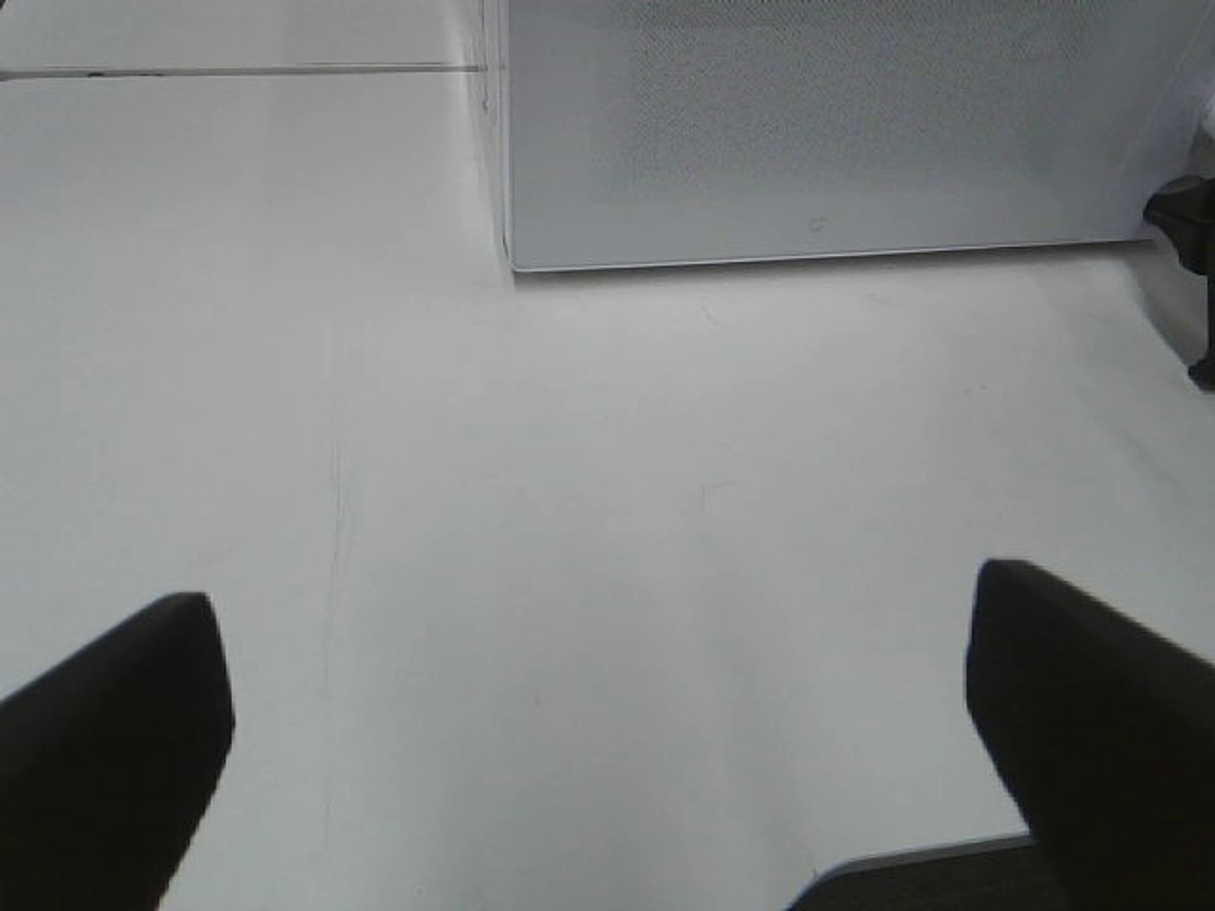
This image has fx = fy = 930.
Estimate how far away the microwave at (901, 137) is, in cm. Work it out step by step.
True span: about 39.4 cm
Opposite edges: (494, 137), (1193, 137)
Span in pixels = 1193 - 494 = 699 px
Depth = focal length * true span / span in pixels = 930 * 39.4 / 699 = 52.4 cm
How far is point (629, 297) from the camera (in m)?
0.541
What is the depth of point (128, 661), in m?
0.098
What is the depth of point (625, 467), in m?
0.459
